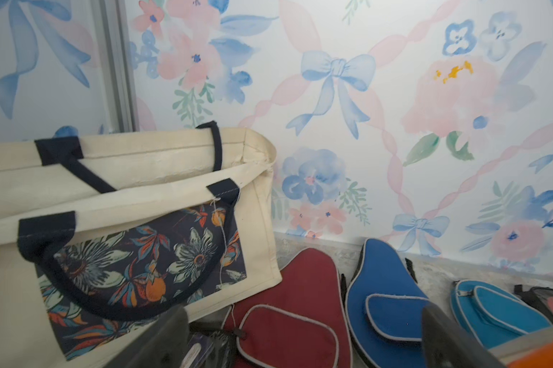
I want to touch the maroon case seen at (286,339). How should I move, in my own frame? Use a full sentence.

Using the gripper's own axes, the move from the fingertips to the maroon case seen at (286,339) is 2.7 centimetres left, 25.8 centimetres down and 14.7 centimetres forward.

